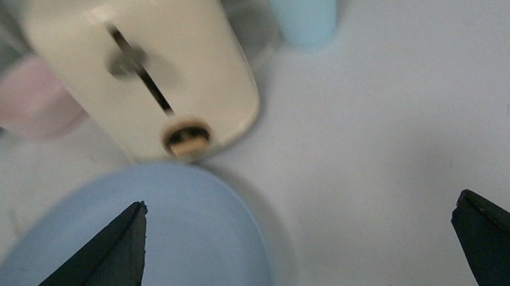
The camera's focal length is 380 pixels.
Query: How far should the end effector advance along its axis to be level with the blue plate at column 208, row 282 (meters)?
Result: approx. 0.109 meters
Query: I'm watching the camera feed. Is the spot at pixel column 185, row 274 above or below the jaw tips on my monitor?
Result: below
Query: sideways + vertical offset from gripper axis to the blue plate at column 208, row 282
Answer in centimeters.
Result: left: 4.3 centimeters and down: 18.0 centimeters
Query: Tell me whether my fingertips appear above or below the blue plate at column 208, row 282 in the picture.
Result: above
